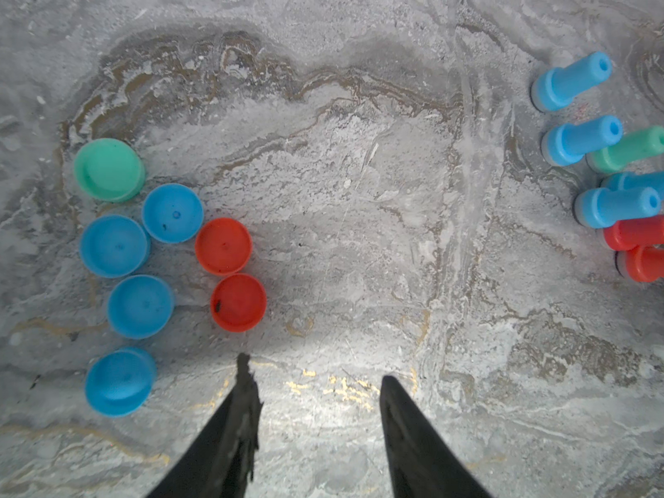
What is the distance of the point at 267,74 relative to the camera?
147 mm

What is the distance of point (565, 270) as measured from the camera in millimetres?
204

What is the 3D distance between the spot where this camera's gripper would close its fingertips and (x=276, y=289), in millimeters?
61

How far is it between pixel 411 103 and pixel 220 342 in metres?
0.169

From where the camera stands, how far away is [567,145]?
0.615 feet

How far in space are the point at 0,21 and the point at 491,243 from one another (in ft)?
0.914

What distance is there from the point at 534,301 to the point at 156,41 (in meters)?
0.266

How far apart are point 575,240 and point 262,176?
0.724 ft

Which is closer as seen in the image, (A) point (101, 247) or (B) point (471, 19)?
(A) point (101, 247)

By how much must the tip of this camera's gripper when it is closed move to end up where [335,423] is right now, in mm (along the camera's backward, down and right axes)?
(-58, 42, 6)

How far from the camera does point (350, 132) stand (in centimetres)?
16.0

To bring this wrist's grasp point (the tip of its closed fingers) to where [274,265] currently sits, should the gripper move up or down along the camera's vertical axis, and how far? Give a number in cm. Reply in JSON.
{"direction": "up", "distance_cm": 3.8}

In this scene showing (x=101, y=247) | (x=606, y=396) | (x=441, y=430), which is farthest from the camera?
(x=606, y=396)

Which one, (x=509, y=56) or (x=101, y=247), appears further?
(x=509, y=56)

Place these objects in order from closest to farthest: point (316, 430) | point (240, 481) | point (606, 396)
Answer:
point (240, 481)
point (316, 430)
point (606, 396)

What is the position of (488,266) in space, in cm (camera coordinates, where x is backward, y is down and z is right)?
(-18.6, 1.0, 10.0)

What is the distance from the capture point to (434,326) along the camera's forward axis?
0.571 feet

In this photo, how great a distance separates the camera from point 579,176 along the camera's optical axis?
209 mm

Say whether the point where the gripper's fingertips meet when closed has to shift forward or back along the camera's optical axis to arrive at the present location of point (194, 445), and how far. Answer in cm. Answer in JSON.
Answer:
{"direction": "back", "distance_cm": 3.1}

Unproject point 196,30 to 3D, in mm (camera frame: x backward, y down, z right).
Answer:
(-137, -106, -71)

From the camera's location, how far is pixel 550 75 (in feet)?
0.612

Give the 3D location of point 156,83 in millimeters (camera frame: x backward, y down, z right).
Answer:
(-131, -77, -88)

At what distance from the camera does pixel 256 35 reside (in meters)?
0.145

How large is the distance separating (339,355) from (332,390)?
0.059ft

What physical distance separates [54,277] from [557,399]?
11.67 inches

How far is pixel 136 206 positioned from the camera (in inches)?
5.07
